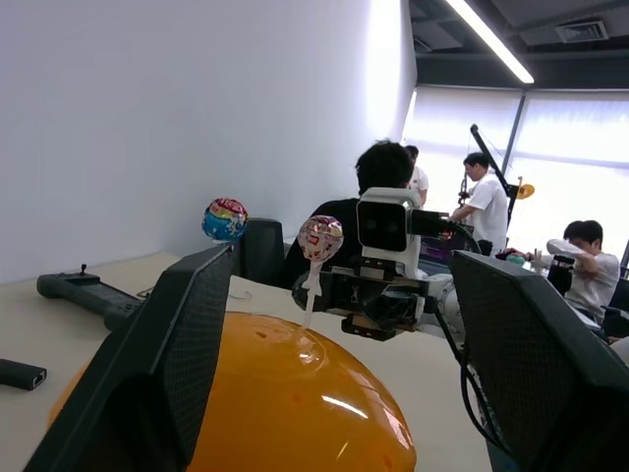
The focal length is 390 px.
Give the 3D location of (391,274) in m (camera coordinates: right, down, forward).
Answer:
(0.063, 0.029, 0.305)

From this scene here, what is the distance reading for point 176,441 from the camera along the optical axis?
2.57 inches

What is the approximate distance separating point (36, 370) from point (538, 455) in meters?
0.519

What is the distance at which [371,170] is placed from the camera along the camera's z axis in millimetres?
1179

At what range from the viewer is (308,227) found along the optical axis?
0.788ft

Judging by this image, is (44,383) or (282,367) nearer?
(282,367)

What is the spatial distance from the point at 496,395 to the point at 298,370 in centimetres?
9.0

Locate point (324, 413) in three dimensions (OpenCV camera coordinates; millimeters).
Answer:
(5, 64, 142)

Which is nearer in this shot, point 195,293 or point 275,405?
point 195,293

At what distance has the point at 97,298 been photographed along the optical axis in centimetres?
61.8

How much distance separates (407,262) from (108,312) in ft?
1.565

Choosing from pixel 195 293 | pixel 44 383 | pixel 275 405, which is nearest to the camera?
pixel 195 293

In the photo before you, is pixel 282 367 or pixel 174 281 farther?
pixel 282 367

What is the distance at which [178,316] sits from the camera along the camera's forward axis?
0.214 ft

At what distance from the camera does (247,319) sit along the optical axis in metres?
0.201

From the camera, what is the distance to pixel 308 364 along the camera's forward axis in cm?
16.5

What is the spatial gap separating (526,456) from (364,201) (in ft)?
0.839

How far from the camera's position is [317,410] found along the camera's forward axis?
14.1cm

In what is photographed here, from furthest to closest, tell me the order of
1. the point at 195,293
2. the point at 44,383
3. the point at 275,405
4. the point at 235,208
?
the point at 44,383 → the point at 235,208 → the point at 275,405 → the point at 195,293

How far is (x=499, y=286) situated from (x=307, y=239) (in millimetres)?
167

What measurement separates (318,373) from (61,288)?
0.639m

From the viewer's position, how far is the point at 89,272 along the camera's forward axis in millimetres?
800

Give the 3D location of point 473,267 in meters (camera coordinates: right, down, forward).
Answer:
(0.038, 0.007, 0.092)
